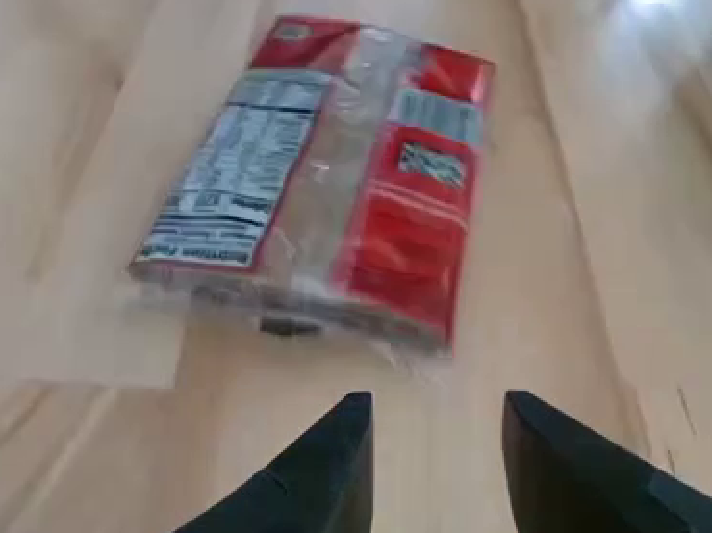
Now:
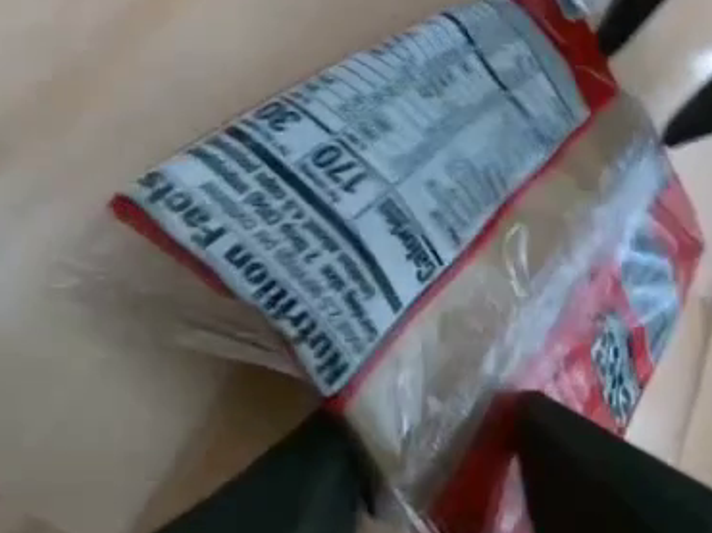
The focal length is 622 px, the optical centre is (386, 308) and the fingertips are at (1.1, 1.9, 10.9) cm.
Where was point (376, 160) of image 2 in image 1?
[222, 187]
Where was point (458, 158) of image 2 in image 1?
[262, 157]
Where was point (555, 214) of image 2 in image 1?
[334, 135]
